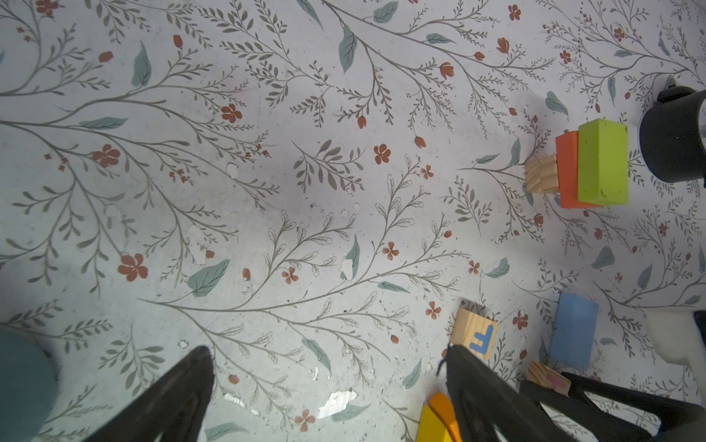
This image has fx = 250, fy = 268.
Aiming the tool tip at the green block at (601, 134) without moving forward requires 0.211 meters right and 0.056 meters up.
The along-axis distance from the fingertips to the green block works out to 0.135 meters.
